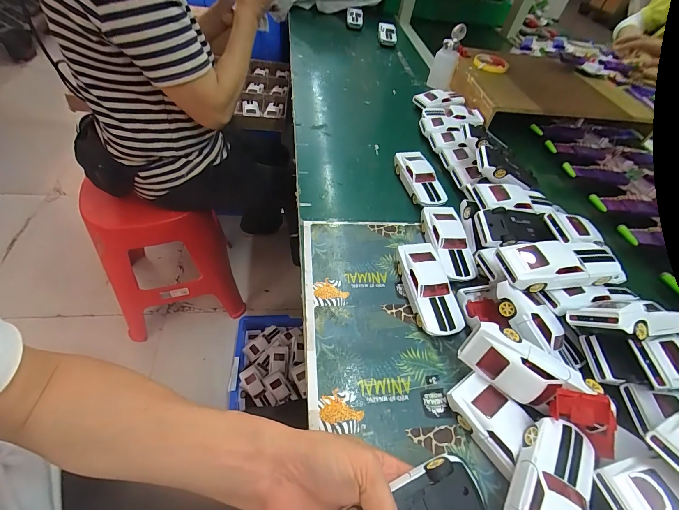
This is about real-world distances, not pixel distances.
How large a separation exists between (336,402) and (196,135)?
0.64 meters

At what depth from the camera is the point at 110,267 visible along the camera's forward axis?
86.9 cm

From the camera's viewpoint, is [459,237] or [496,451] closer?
[496,451]

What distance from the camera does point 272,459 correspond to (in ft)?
0.79

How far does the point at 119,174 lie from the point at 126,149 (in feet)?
0.26

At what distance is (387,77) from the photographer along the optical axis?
0.89m

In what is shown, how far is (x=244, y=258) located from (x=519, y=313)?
1196 millimetres

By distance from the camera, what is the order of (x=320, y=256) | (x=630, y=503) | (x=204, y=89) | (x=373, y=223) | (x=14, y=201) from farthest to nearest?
(x=14, y=201), (x=204, y=89), (x=373, y=223), (x=320, y=256), (x=630, y=503)

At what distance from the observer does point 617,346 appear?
0.34m

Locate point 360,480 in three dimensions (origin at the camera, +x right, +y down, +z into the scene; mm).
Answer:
(15, 156, 221)

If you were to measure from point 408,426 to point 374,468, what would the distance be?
107 millimetres

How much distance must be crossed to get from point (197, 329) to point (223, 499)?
969 millimetres

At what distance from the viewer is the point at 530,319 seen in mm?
336

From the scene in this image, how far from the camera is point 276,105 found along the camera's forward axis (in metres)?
1.17

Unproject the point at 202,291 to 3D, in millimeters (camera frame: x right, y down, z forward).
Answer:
(-434, 116, 1016)

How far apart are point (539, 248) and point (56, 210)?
79.62 inches

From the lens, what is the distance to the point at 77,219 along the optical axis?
1.59 m

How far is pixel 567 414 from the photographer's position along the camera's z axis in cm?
27.9

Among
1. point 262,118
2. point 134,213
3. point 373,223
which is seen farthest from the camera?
point 262,118

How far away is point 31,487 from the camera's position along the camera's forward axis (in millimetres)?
329

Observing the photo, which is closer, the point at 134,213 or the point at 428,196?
the point at 428,196

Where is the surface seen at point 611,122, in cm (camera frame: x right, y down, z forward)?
(64.7, -31.5, 76.1)

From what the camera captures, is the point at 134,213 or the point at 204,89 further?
the point at 134,213
